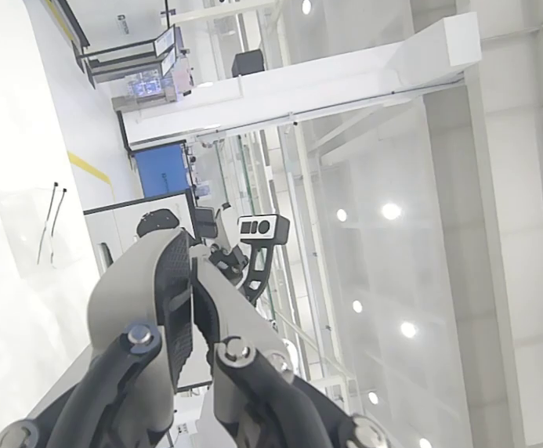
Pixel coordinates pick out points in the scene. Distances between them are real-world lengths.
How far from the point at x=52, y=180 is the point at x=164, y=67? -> 11.7 feet.
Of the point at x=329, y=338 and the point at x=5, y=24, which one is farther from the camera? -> The point at x=329, y=338.
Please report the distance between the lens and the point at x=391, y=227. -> 13.3 feet.
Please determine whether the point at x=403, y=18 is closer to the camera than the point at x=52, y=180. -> No.
